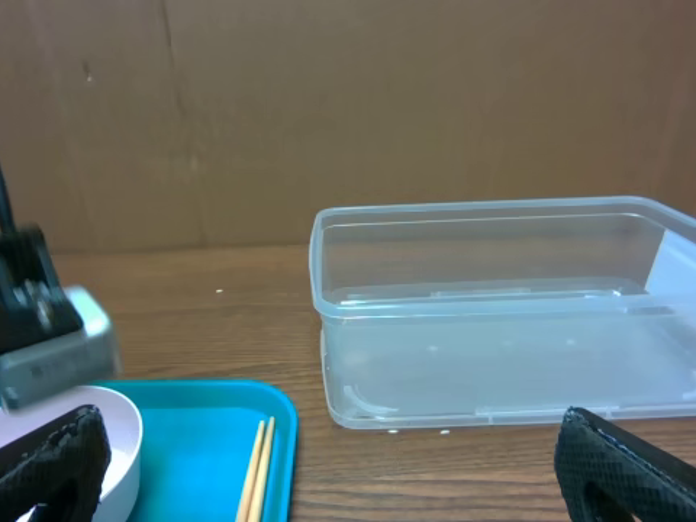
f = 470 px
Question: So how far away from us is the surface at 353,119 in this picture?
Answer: Somewhere near 0.567 meters.

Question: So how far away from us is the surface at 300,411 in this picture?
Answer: Somewhere near 0.356 meters.

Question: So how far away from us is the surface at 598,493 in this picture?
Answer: Somewhere near 0.083 meters.

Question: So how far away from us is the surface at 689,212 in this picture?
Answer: Somewhere near 0.649 meters.

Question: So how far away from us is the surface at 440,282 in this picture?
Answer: Somewhere near 0.481 meters.

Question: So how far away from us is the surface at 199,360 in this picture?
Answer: Somewhere near 0.413 meters.

